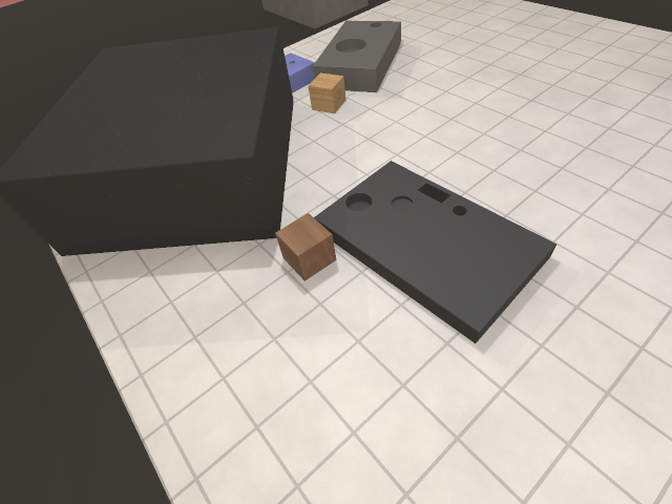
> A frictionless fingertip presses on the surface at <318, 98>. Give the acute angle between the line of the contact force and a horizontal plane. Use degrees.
0°
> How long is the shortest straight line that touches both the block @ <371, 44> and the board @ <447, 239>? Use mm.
170 mm
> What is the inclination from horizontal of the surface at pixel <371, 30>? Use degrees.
5°
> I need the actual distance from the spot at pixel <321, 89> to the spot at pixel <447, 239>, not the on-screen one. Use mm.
271 mm
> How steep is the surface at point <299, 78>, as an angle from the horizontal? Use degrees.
89°
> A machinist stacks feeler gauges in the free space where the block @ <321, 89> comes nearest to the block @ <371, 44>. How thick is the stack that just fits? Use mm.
20 mm
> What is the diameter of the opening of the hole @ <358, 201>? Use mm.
25 mm
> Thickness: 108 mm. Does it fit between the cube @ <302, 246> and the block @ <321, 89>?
yes
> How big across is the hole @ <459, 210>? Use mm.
13 mm
